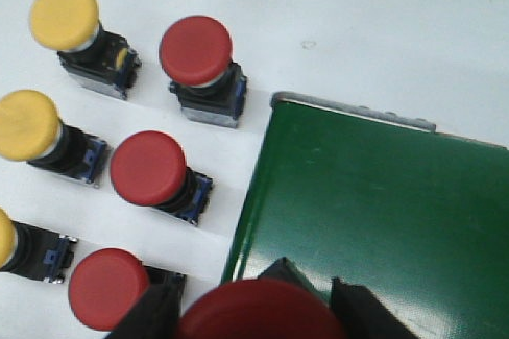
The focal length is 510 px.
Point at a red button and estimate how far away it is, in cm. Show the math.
Location: (195, 47)
Edge pixels: (160, 51), (231, 51)
Apparent size = 231 - 160 = 71 px
Actual size: about 3.6 cm
Distance from the camera = focal length * actual size / apparent size = 510 * 3.6 / 71 = 25.9 cm
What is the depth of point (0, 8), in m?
0.369
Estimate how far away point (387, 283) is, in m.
0.233
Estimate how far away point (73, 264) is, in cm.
32.7
